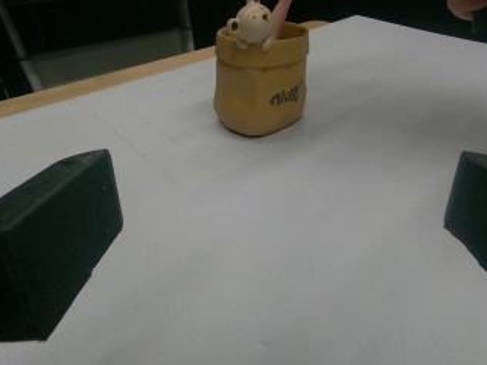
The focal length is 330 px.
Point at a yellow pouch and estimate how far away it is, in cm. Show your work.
Location: (261, 87)
Endpoints: (217, 78), (305, 80)
Apparent size = √((305 - 217)² + (80 - 78)²) = 88 px
Physical size ≈ 7.5 cm
Depth = focal length × physical size / apparent size = 330 × 7.5 / 88 = 28.1 cm
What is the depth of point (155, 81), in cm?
38.5
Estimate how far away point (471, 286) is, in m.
0.17
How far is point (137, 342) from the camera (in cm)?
14.7
